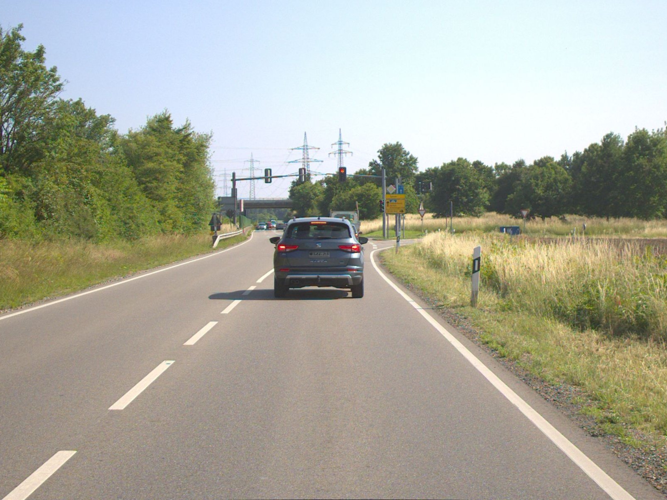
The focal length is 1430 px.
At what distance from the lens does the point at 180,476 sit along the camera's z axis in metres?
8.43

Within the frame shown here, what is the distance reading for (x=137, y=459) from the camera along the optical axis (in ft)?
29.9

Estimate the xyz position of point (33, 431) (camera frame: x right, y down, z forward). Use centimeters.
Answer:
(-215, 129, 1022)

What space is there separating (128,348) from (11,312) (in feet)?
23.9

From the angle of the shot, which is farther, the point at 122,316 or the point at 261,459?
the point at 122,316

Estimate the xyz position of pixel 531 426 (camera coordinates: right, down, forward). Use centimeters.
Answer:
(148, 131, 1070)

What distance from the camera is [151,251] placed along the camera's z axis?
5396cm

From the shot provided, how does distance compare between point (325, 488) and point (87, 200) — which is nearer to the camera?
point (325, 488)

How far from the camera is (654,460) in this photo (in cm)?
922

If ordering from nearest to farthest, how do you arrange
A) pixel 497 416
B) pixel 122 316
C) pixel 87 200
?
1. pixel 497 416
2. pixel 122 316
3. pixel 87 200

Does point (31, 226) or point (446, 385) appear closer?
point (446, 385)

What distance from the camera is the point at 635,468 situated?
8951mm

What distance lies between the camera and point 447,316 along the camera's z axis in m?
22.9

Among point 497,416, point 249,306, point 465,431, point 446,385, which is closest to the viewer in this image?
point 465,431

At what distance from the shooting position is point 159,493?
8.02 metres

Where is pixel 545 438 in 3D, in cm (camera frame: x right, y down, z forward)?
(152, 134, 1023)

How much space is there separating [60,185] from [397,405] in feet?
120

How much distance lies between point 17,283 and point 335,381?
14.7 meters

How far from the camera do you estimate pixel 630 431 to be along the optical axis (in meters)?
10.4

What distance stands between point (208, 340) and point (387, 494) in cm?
1029

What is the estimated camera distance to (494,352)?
16.7 meters

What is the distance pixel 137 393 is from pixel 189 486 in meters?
4.34

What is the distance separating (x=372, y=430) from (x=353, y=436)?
1.21 ft
